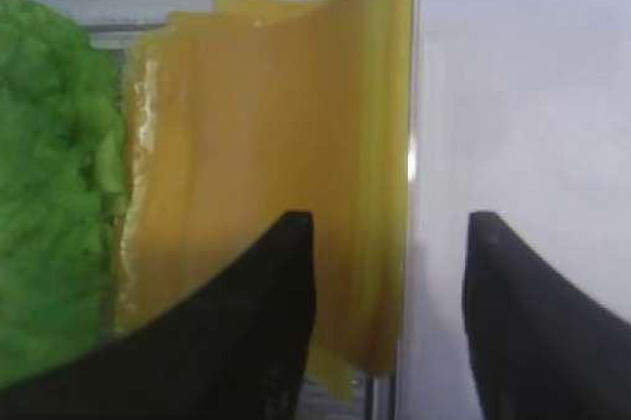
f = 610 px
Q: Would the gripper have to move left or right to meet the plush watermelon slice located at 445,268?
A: This photo doesn't show any plush watermelon slice.
